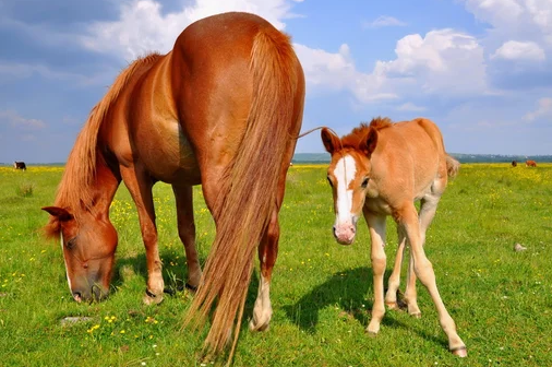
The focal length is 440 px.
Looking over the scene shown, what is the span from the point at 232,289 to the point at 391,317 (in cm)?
237

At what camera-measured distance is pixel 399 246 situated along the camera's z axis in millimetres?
5316

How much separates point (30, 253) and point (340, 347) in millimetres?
5740

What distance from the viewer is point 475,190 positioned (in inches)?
653

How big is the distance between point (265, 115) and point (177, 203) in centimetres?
261

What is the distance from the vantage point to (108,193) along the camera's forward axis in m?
5.48

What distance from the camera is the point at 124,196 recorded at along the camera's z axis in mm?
18418

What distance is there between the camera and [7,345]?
3918 mm

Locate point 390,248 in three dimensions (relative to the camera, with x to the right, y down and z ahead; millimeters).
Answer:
(2127, 1211, 8066)

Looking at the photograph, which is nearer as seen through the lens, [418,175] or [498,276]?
[418,175]

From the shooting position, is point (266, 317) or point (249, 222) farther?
point (266, 317)

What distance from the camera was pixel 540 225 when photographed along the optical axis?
9.92 meters

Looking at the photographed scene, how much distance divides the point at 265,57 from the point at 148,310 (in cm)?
302

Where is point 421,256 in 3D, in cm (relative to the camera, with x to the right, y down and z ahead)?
(139, 69, 411)

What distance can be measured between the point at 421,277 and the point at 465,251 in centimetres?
390

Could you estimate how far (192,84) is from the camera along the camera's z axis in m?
3.62

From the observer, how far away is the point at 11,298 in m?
5.19

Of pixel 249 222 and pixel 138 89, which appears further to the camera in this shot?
pixel 138 89

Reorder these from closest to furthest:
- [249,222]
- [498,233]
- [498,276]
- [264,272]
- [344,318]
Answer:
[249,222] → [264,272] → [344,318] → [498,276] → [498,233]

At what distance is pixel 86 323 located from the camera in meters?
4.40

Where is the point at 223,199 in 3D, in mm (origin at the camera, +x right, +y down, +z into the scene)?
(-414, 124, 3411)

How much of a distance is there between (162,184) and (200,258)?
1693 centimetres

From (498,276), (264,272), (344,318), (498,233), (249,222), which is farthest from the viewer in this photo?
(498,233)
